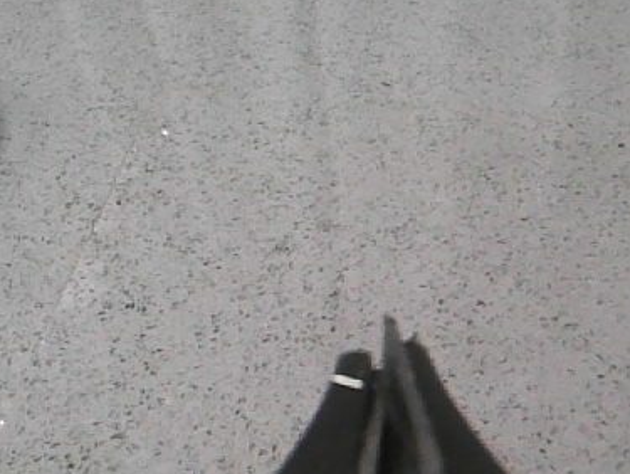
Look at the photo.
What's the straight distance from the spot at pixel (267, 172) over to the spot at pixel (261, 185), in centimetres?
about 1.0 centimetres
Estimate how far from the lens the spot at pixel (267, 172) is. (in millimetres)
about 385 millimetres
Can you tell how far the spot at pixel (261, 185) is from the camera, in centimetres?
about 37.7 centimetres
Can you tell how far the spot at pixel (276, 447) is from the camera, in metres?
about 0.275 metres
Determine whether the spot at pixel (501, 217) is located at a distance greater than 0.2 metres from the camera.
yes
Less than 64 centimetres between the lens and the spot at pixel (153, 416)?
yes
